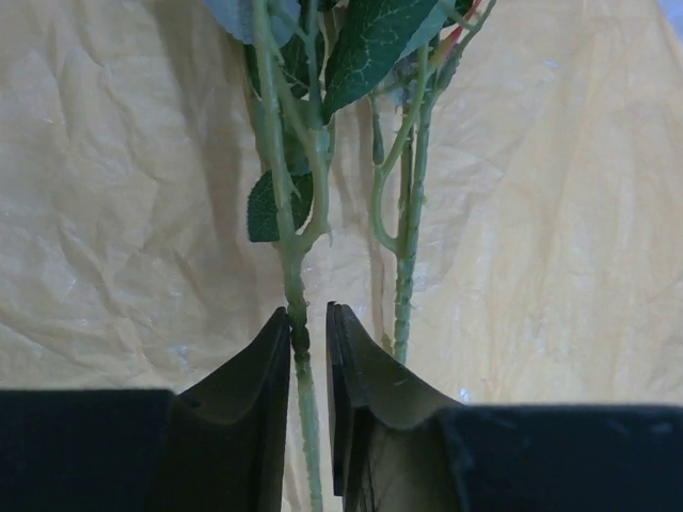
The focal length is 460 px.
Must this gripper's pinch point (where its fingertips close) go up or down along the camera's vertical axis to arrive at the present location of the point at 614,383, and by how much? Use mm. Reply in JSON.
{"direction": "down", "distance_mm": 52}

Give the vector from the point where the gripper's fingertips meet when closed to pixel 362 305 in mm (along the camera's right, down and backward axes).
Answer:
(17, 0, -30)

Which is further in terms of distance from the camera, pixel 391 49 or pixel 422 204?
pixel 422 204

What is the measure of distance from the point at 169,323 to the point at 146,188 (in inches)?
1.71

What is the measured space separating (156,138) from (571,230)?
0.627 feet

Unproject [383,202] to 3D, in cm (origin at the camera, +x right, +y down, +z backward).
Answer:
(1.5, -2.0, -17.0)

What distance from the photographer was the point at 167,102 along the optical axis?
12.9 cm

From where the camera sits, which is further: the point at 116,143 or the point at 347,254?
the point at 347,254

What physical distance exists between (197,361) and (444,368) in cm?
11.0

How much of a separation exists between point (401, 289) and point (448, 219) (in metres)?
0.034

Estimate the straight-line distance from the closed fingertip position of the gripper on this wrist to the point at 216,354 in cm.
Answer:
3.7

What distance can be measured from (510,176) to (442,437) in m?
0.181

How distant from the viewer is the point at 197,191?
139 millimetres

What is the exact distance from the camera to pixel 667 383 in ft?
0.907

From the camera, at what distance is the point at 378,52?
4.32 inches

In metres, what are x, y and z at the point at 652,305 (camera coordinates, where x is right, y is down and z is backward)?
(0.176, 0.028, -0.270)

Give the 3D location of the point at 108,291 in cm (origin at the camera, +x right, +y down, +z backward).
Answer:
(-7.0, 1.1, -13.3)

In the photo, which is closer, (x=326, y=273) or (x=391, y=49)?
(x=391, y=49)

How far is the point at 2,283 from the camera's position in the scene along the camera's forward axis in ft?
0.390

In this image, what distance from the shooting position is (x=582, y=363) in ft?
0.828

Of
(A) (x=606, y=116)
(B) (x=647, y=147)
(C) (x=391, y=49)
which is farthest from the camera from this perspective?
(B) (x=647, y=147)

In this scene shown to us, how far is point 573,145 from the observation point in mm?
213

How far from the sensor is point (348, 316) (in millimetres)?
135

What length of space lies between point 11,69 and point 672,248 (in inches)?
12.44

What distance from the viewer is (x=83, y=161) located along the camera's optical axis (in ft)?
0.400

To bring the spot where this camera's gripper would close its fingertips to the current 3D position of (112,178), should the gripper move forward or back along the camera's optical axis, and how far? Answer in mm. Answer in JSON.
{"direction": "back", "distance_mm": 22}

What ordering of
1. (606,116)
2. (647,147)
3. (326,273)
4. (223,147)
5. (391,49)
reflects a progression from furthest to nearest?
(647,147) → (606,116) → (326,273) → (223,147) → (391,49)
